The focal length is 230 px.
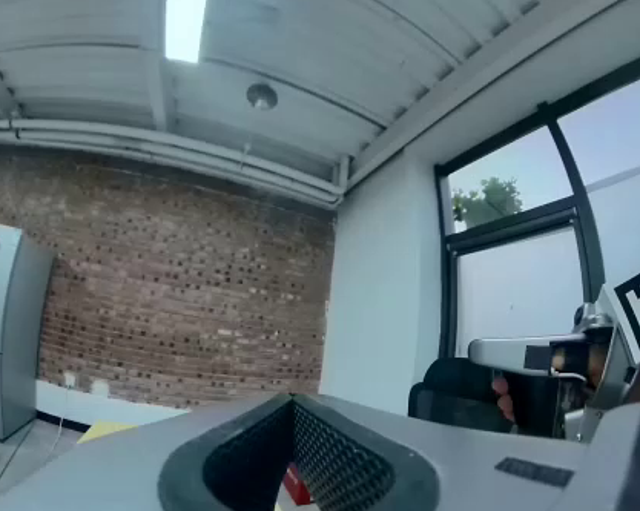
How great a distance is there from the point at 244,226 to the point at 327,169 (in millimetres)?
1050

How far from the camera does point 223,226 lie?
77.31 inches

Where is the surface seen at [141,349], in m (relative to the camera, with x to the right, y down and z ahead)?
(-1.387, 0.718, 1.405)

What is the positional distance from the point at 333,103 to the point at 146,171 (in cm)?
169.8

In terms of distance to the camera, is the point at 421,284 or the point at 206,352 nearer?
the point at 421,284

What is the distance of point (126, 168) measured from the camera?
162.9 centimetres

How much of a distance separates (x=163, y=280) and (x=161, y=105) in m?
1.376

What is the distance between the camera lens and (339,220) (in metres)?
2.505

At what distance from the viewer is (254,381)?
1783 mm

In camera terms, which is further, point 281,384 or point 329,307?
point 329,307

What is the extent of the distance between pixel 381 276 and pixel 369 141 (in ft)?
3.968

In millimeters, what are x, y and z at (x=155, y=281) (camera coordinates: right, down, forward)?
(-1318, 188, 1583)

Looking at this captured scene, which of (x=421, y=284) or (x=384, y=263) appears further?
(x=384, y=263)

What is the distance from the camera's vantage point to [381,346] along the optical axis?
1534mm

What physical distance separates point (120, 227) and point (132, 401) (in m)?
1.446

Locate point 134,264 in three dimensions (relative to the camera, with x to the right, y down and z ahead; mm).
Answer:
(-1488, 42, 1522)

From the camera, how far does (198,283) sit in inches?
69.01

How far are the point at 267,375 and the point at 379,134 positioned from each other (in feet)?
7.616

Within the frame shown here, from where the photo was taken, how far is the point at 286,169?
1.904m

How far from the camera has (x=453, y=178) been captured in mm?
1768

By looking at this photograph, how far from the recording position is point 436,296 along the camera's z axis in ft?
4.753
